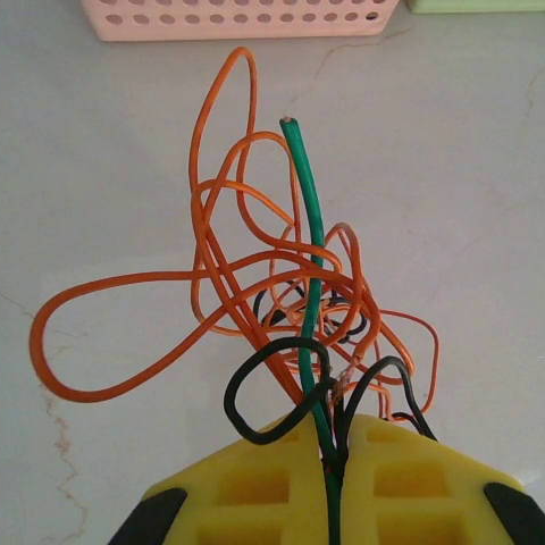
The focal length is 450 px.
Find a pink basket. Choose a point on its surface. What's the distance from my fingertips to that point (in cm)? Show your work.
Where the fingertips would meet: at (336, 438), depth ~ 9.4 cm
Pink basket: at (117, 19), depth ~ 26.0 cm
Ahead = object depth - fingertip depth = 26.0 - 9.4 = 16.6 cm
Right of the fingertips ~ -12.6 cm
Down from the fingertips ~ -18.3 cm
Total distance = sqrt(ahead**2 + right**2 + down**2) = sqrt(16.6**2 + (-12.6)**2 + (-18.3)**2) = 27.7 cm
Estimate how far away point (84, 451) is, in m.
0.233
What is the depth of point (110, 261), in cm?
25.4
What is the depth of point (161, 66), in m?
0.284
